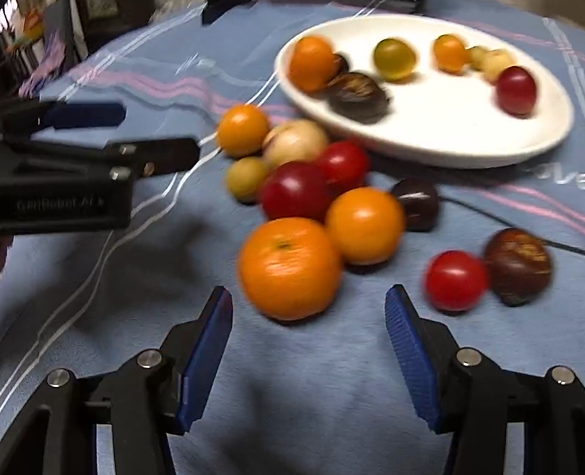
[INFO] estimated 3D distance, the large mandarin at (288, 269) to the surface at (106, 205): 72 mm.
[INFO] the surface at (551, 307) camera range: 133 mm.
[INFO] viewer distance to the large mandarin at (288, 269): 132 mm.
[INFO] the cherry tomato at (456, 280)-the surface at (106, 205) closer to camera: The surface at (106, 205).
[INFO] foreground pick, the surface at (162, 63) vs the surface at (376, 238): The surface at (376, 238).
[INFO] the surface at (122, 199)/the surface at (230, 29) farther from lens: The surface at (230, 29).
[INFO] the surface at (249, 45) range from camera: 357 mm.
[INFO] 3D dist the cherry tomato at (456, 280) to the surface at (162, 63): 406 mm.
